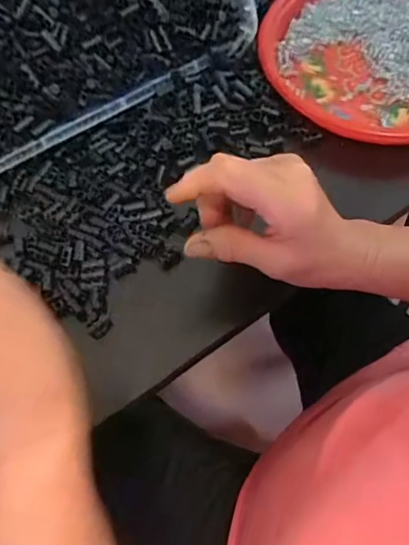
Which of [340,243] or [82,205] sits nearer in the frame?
[340,243]

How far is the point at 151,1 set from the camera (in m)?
0.446

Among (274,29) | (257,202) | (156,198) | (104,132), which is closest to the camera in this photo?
(257,202)

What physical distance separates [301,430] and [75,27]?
39.2cm

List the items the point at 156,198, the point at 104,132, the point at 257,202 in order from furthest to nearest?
the point at 104,132 > the point at 156,198 > the point at 257,202

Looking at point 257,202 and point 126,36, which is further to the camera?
point 126,36

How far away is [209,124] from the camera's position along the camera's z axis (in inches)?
17.25

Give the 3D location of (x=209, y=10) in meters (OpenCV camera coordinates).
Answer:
(0.011, -0.226, 0.451)

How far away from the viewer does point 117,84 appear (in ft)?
1.457

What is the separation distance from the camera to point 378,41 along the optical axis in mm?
484

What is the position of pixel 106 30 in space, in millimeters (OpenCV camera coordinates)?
(-76, -197, 439)

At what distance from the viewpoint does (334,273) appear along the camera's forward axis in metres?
0.316

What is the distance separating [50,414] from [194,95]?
33.6 cm

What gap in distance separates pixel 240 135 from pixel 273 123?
0.033m

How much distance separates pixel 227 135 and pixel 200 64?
0.071 m

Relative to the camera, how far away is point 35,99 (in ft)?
1.386

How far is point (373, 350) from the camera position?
573 millimetres

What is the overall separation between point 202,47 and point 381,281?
0.882ft

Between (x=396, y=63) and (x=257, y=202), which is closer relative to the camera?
(x=257, y=202)

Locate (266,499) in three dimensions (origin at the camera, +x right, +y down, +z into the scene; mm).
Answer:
(49, 173, 325)

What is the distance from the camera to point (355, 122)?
0.425 m

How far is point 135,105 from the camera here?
0.450 meters

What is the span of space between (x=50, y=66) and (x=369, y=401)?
37.2 centimetres
